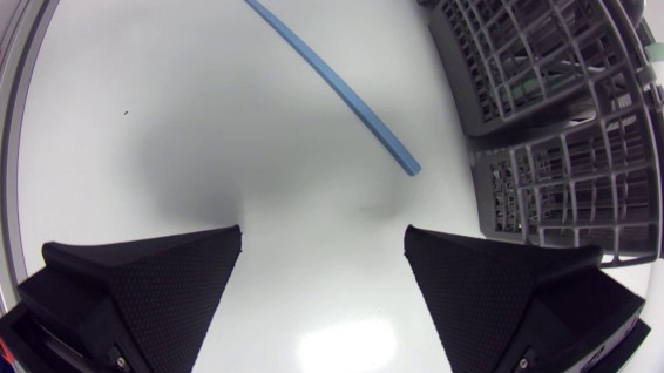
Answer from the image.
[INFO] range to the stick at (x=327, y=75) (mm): 136
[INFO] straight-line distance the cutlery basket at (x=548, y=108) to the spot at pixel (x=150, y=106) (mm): 203
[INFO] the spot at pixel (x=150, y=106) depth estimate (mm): 125
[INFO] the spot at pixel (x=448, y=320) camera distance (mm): 78
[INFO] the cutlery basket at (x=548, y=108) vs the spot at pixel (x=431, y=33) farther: spot at pixel (x=431, y=33)
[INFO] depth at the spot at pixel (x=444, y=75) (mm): 148
